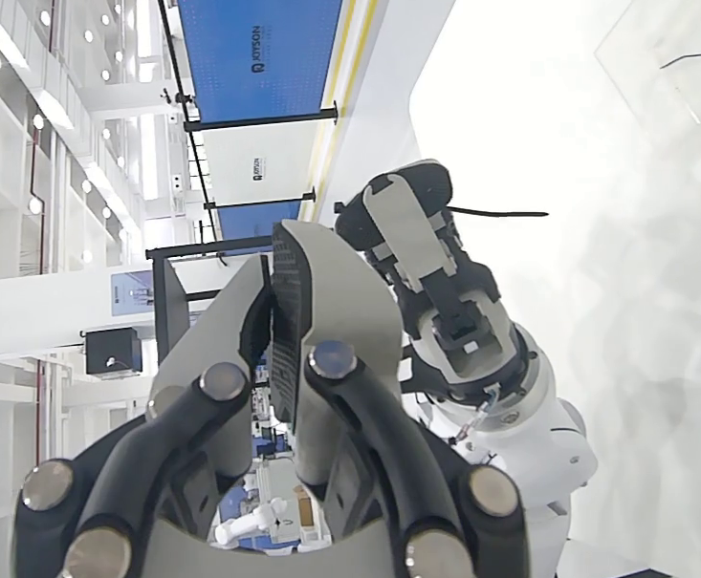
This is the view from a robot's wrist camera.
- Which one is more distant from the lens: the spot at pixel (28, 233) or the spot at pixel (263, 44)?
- The spot at pixel (28, 233) sits farther back.
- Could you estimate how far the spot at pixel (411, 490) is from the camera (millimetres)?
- About 72 mm from the camera.
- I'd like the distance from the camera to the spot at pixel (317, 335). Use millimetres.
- Close to 98 mm.
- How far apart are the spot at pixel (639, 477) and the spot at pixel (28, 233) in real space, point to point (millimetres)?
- Approximately 4674 mm.
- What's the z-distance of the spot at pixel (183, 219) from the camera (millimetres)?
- Approximately 4962 mm.
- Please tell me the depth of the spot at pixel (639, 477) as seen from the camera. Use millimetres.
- I'd say 417 mm.
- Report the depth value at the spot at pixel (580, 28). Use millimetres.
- Somewhere near 376 mm.
